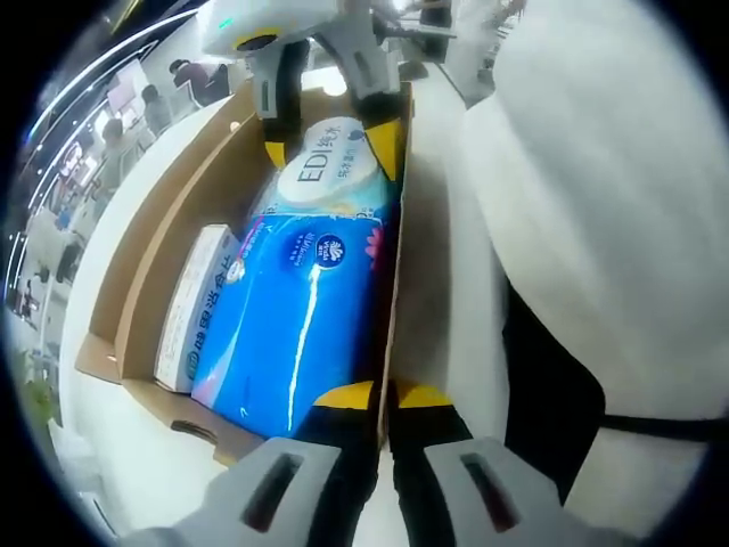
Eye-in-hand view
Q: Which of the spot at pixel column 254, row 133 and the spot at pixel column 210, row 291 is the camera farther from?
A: The spot at pixel column 254, row 133.
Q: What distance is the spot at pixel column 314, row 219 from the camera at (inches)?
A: ~5.5 inches.
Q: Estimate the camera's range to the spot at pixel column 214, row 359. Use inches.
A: ~4.2 inches.
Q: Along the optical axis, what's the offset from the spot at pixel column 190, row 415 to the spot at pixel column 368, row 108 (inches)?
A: ~1.8 inches.
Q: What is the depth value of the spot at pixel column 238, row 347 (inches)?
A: ~4.3 inches.
